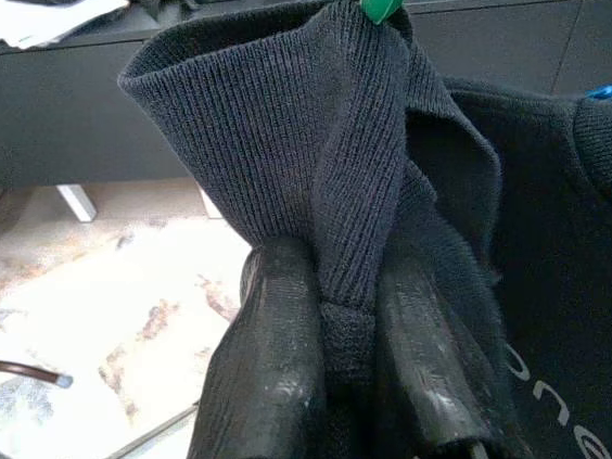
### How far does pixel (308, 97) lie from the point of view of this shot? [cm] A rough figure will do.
9 cm

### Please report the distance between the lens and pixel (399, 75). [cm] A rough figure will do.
8 cm

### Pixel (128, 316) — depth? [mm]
984 mm

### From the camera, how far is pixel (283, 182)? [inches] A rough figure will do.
4 in

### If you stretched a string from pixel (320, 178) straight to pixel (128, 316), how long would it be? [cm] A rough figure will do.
101 cm

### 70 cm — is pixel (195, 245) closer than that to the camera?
no

